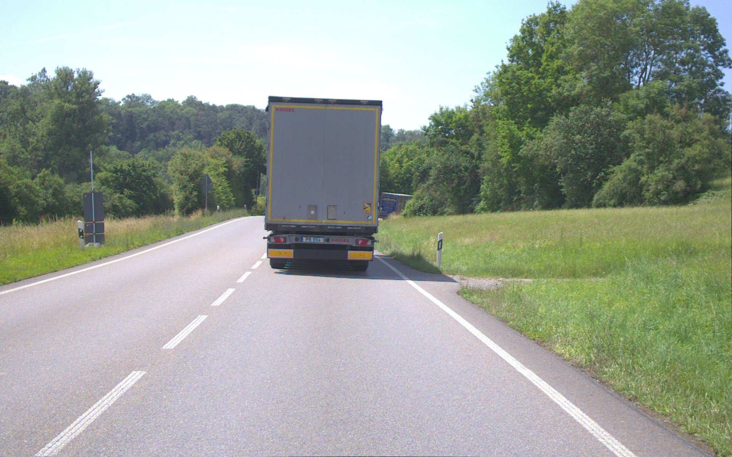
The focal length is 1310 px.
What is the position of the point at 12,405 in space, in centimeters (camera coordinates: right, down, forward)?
(-265, 136, 984)

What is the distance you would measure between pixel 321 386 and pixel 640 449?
11.4 feet

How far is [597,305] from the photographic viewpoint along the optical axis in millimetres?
20392

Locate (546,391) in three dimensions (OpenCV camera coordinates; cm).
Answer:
(157, 143, 1120)

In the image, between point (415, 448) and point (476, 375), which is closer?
point (415, 448)

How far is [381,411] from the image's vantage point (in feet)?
32.7

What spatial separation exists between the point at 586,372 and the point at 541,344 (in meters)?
2.58

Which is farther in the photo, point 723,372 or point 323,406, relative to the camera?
point 723,372

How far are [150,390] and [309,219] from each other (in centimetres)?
1793

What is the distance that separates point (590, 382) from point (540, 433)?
9.47 ft

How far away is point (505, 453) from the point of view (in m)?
8.32

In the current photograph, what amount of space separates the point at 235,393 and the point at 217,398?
0.36 metres

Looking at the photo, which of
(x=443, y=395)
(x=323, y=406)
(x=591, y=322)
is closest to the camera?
(x=323, y=406)

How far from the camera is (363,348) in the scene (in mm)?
14341

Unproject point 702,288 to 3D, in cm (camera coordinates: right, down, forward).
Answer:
(533, 101, 2060)

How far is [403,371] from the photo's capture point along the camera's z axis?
12336 millimetres

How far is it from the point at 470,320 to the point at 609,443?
9622mm

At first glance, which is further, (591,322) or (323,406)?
(591,322)

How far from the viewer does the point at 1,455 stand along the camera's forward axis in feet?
25.9

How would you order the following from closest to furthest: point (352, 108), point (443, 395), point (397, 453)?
point (397, 453)
point (443, 395)
point (352, 108)

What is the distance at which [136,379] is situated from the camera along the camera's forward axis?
11442mm

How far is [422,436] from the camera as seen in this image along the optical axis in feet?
29.2

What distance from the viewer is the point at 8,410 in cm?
962
